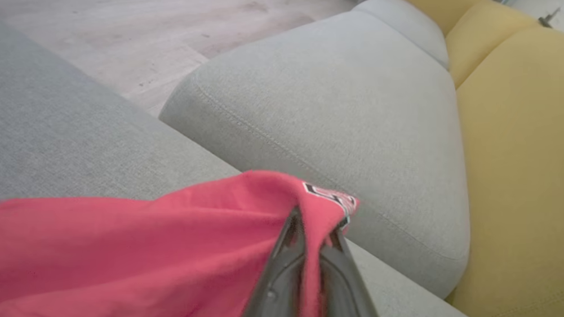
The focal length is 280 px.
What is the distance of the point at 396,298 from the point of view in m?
0.257

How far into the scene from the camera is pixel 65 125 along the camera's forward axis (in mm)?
250

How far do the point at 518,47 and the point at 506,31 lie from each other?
26.0 cm

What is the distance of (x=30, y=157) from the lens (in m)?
0.215

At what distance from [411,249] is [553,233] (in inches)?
8.32

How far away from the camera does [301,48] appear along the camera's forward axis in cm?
61.7

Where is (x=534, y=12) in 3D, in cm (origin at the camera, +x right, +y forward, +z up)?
(160.0, 167.1, 93.6)

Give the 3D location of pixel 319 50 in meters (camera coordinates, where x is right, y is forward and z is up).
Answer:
(0.084, 0.645, 0.240)

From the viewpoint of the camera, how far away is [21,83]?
0.868ft

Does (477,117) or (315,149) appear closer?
(315,149)

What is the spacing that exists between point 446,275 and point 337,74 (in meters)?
0.426

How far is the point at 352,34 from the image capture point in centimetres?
84.8

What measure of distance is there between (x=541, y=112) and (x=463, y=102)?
465 mm

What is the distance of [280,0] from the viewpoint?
203.2cm

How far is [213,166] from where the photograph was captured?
28.3 cm

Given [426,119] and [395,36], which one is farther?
[395,36]

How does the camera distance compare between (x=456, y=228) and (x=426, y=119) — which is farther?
(x=426, y=119)
